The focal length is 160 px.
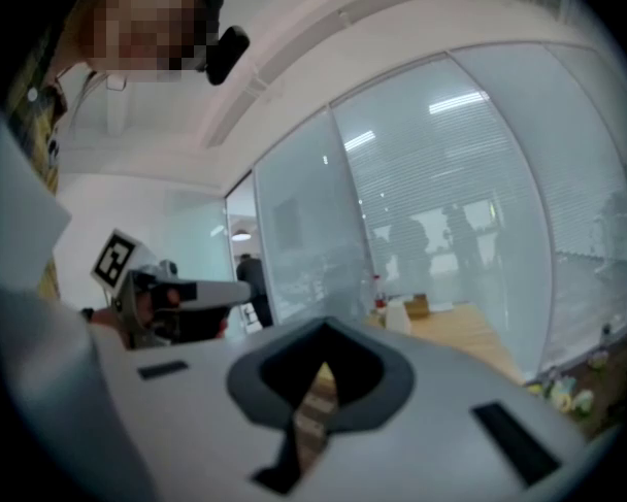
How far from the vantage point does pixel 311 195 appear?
3.971 ft

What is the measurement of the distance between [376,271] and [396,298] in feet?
0.672

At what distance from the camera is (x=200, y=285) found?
0.431ft

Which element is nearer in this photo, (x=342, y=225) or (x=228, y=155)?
(x=342, y=225)

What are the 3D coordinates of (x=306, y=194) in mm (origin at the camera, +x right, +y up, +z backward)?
(-58, 470, -1242)

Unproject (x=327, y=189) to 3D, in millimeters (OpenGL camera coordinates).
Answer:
(103, 468, -1119)

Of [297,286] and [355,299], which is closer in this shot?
[355,299]

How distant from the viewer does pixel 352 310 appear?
3.455 feet

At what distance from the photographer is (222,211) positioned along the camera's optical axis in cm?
231.0

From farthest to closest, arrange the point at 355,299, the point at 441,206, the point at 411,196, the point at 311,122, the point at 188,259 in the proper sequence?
the point at 188,259 → the point at 311,122 → the point at 355,299 → the point at 411,196 → the point at 441,206

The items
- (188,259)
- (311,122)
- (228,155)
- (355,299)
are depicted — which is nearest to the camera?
(355,299)

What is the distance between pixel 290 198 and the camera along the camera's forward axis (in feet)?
4.462

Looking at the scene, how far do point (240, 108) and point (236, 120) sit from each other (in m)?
0.250

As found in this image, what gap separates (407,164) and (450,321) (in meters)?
0.859

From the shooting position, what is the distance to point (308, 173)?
1.220m

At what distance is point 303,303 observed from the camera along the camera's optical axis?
1.333 metres

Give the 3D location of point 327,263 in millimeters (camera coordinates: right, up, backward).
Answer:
(104, -93, -1157)

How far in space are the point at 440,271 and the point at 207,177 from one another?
10.954 feet

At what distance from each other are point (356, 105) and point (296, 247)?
1.272 meters

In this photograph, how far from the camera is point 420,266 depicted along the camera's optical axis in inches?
30.00

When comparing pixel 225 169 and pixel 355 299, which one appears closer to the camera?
pixel 355 299

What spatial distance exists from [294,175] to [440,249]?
126.5 cm

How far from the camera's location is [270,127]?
4.942 ft
